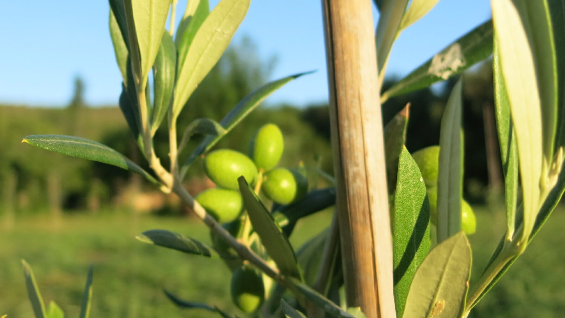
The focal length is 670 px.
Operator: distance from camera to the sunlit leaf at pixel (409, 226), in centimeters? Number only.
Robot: 18.5
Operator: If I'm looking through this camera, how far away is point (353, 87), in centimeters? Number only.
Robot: 20.8
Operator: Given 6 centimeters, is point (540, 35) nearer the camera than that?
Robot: no
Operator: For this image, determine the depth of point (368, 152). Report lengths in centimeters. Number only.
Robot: 20.5
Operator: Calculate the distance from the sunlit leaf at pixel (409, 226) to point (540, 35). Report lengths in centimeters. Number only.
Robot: 6.5
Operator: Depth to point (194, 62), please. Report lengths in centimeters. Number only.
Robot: 23.0
